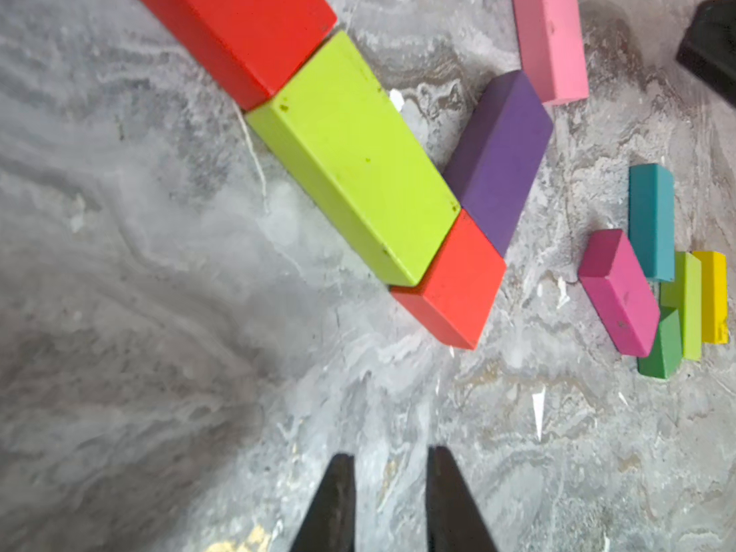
Is the teal block near x=650, y=177 on the gripper's right or left side?

The teal block near x=650, y=177? right.

Tell me how much farther the gripper must advance to line up with the teal block near x=650, y=177. A rough figure will do.

Close to 17 cm.

How far apart are the jaw tips and the magenta brick near x=610, y=271? A rough figure will do.

roughly 15 cm

